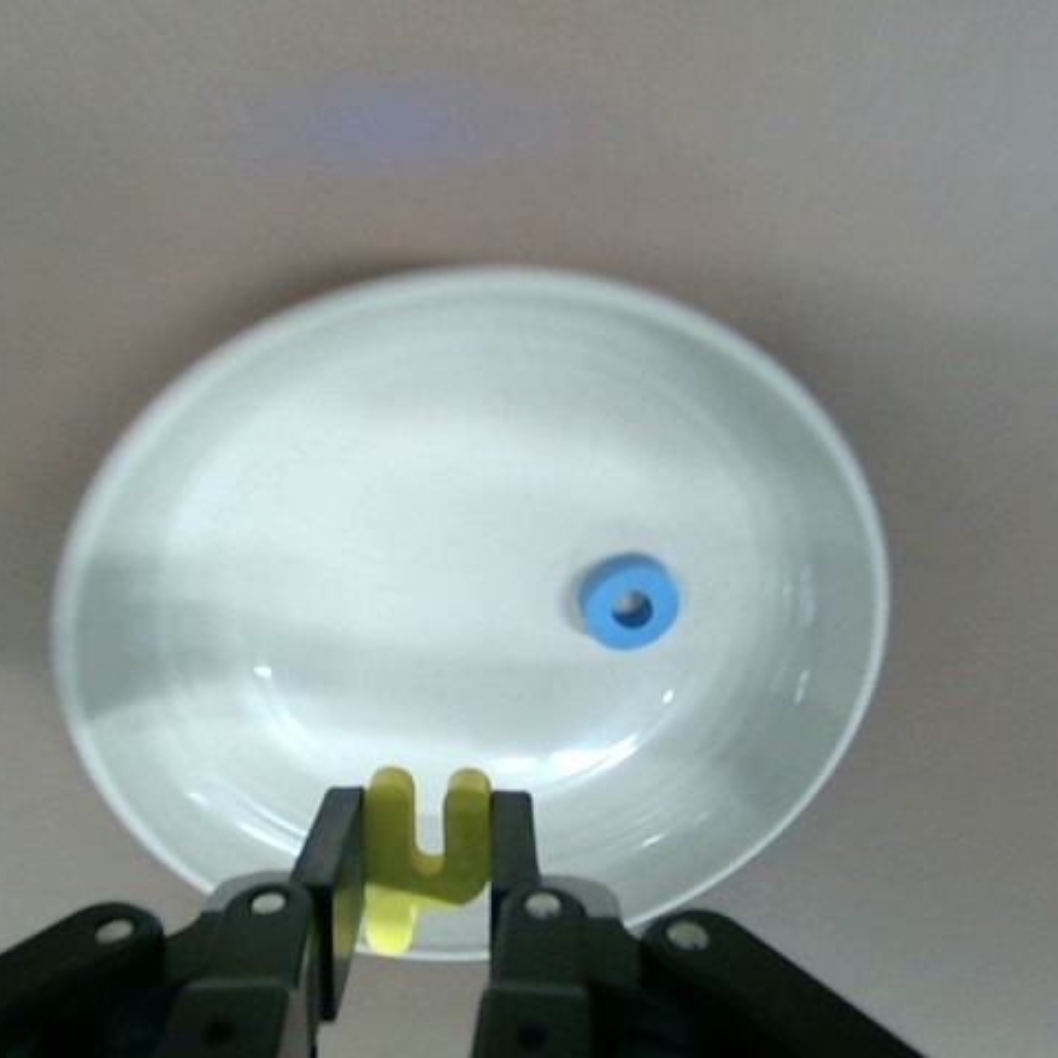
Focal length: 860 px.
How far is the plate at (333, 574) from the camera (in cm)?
19.9
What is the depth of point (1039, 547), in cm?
23.2
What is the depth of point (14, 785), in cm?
23.9
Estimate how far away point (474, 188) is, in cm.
17.9
